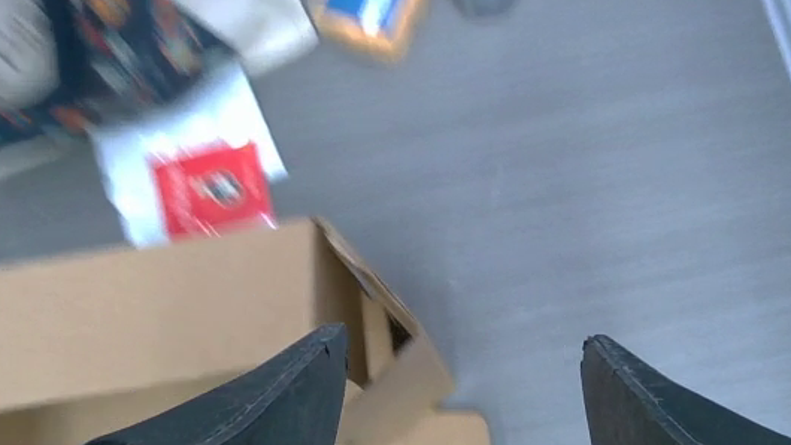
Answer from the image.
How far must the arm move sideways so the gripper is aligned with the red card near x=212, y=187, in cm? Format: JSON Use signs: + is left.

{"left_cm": 18.8}

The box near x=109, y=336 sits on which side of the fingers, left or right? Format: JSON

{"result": "left"}

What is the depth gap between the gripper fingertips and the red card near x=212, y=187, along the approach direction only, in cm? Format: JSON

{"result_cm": 23.8}

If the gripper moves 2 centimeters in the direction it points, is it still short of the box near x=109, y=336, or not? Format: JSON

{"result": true}

